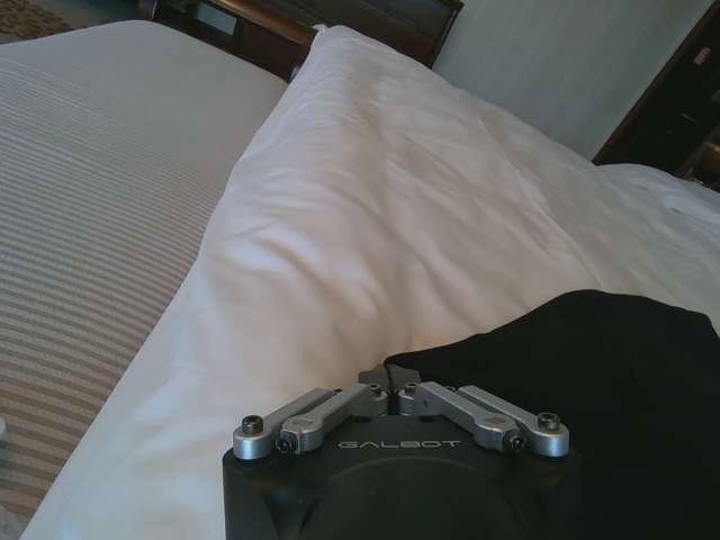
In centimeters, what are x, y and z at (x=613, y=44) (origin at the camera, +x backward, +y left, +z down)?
(-300.9, -172.3, -159.0)

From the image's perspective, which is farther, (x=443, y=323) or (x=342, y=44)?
(x=342, y=44)

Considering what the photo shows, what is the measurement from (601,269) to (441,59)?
303.8 cm

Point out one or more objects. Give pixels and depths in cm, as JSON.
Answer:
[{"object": "black fabric", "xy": [584, 381], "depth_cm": 28.2}]

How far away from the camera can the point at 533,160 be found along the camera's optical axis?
815mm

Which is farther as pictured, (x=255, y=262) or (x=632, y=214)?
(x=632, y=214)

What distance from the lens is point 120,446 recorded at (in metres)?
0.177

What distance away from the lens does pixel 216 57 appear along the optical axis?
3.750 feet

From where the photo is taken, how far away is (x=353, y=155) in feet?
1.424

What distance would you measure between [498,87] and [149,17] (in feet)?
8.534

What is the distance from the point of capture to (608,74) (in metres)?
3.112

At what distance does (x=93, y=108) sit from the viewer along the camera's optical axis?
2.176 feet

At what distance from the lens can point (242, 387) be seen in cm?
18.1

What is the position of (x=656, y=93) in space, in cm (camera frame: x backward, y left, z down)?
(-303.5, -203.3, -126.2)

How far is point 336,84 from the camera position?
2.309 ft

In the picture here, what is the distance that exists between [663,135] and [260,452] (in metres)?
3.858

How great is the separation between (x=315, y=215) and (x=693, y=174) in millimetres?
2605
